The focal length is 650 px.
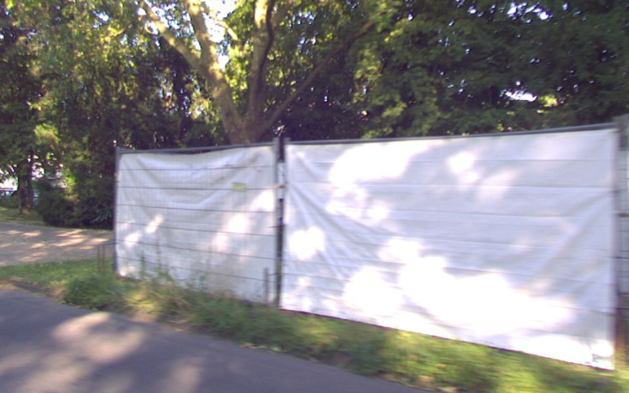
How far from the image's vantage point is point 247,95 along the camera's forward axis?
75.2 feet

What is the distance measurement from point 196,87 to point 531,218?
23.3 meters

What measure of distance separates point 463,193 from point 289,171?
6.71 ft

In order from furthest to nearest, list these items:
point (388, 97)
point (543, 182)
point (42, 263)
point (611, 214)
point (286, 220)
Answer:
1. point (388, 97)
2. point (42, 263)
3. point (286, 220)
4. point (543, 182)
5. point (611, 214)

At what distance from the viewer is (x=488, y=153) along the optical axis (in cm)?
561

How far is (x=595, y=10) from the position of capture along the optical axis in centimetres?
1311

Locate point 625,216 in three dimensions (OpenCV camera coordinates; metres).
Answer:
(2.29, 0.14, 4.91)

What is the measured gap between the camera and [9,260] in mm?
10745

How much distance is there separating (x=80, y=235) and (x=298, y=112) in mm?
8464

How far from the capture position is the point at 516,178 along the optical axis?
5.44 metres

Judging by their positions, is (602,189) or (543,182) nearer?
(602,189)

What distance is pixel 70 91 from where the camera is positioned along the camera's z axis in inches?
1232

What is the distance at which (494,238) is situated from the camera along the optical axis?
5556mm

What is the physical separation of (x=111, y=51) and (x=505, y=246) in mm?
23553

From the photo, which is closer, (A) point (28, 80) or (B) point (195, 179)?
(B) point (195, 179)

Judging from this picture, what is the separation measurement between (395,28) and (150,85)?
12882mm

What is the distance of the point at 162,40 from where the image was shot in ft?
84.0

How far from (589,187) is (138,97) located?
23.0m

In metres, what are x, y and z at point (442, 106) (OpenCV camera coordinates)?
(3.68, -2.52, 18.89)

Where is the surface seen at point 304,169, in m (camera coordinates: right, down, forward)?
(-0.11, -0.28, 6.94)

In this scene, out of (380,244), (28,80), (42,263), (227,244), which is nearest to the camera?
(380,244)

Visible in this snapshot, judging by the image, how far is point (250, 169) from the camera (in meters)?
7.43
